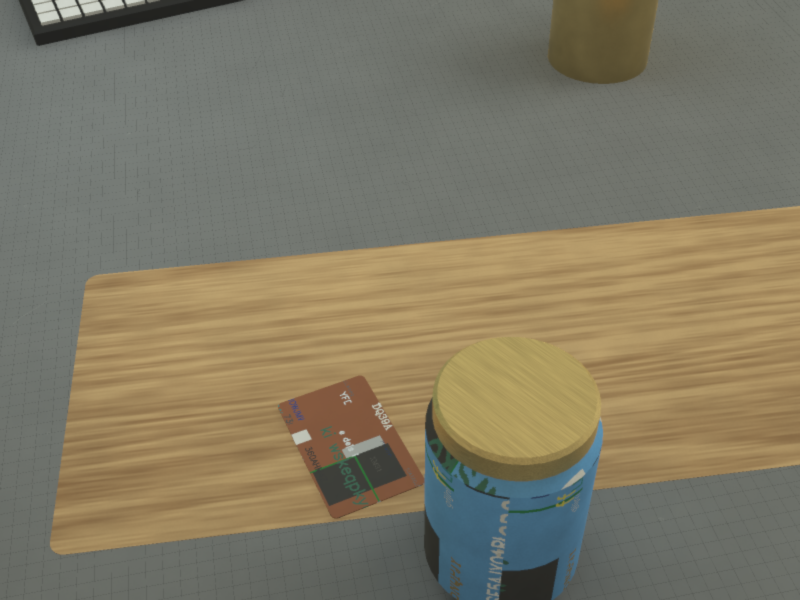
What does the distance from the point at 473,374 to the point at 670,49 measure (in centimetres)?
53.4

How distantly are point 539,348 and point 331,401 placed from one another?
17.2cm

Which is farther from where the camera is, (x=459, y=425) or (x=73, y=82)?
(x=73, y=82)

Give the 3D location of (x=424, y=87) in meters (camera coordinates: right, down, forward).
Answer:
(0.020, -0.174, 0.814)

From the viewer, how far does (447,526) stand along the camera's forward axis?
17.33 inches

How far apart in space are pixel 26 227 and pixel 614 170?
1.382 feet

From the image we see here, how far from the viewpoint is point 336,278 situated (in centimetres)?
64.8

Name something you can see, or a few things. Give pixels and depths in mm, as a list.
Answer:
- card [350,446]: 547 mm

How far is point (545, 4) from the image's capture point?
0.915 m

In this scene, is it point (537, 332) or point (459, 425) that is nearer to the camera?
point (459, 425)

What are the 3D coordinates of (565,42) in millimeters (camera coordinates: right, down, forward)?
(134, -209, 807)

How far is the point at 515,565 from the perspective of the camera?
0.438m

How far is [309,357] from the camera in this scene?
0.597 meters

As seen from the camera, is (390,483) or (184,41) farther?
(184,41)

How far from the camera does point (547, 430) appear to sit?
0.403m

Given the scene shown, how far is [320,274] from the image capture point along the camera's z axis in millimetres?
651

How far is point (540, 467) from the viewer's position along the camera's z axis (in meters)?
0.395

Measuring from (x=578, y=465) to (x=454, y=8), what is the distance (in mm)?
604
